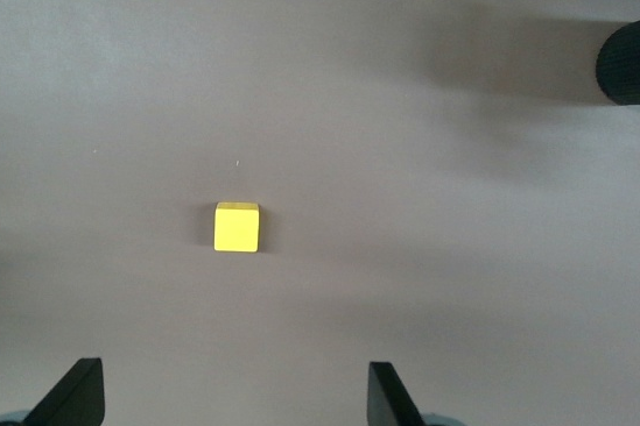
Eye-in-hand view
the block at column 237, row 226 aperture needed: 2 inches
